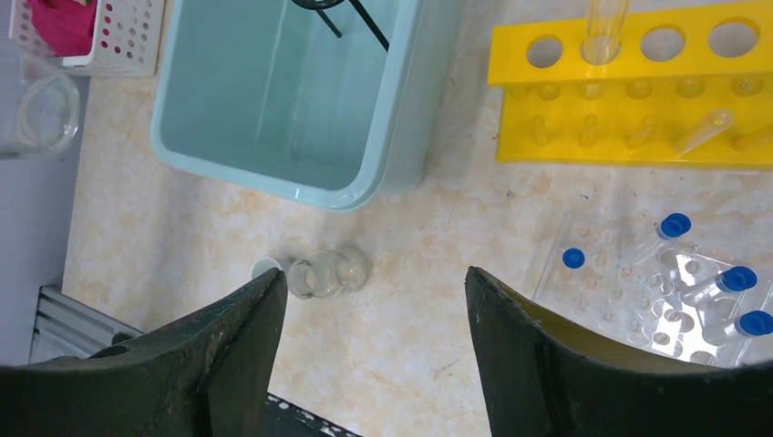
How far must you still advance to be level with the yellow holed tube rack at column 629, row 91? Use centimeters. 18.6 cm
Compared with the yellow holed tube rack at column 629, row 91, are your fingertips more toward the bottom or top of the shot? bottom
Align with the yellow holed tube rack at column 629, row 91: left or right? right
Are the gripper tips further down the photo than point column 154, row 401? no
